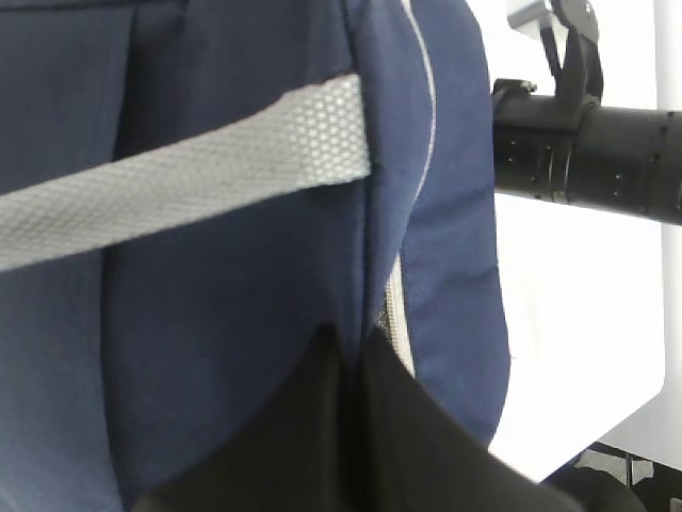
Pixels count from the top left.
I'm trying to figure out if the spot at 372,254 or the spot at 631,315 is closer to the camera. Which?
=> Closer: the spot at 372,254
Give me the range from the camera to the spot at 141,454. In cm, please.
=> The spot at 141,454 sits about 12.9 cm away.
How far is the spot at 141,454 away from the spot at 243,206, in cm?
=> My estimate is 6.6 cm.
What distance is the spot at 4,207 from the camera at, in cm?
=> Estimated at 11.0 cm.
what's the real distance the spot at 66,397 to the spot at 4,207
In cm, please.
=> My estimate is 4.8 cm.
